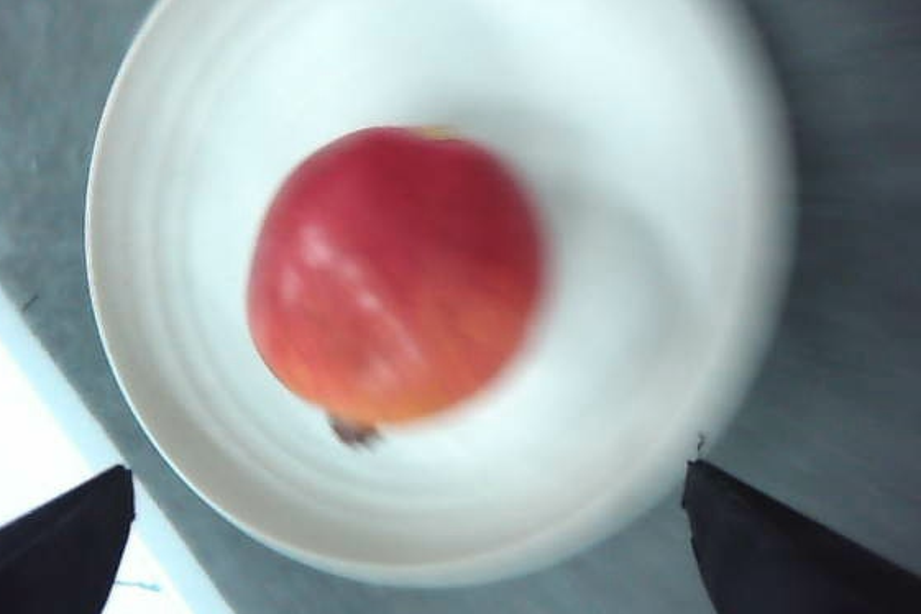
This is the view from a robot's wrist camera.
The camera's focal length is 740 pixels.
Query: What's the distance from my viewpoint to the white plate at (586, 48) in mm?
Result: 199 millimeters.
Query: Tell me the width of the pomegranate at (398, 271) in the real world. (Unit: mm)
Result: 73 millimeters.
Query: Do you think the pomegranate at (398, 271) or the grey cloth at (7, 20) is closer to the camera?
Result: The pomegranate.
